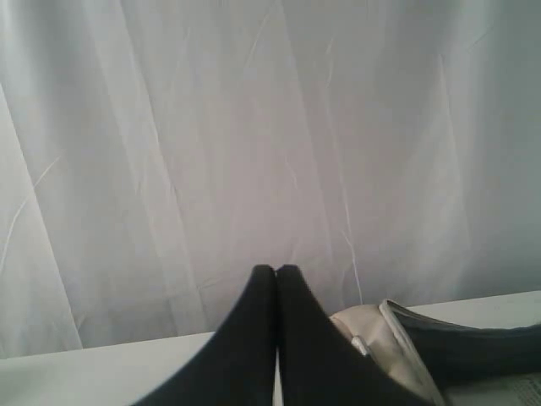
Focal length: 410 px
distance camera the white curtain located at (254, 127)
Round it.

~73 centimeters

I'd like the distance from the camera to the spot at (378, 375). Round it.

~7 centimeters

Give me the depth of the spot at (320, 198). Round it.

~76 centimeters

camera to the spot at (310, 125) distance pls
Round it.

~73 centimeters

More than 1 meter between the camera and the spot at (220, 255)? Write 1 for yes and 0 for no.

0

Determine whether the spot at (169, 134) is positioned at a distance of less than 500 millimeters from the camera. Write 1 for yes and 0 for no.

0

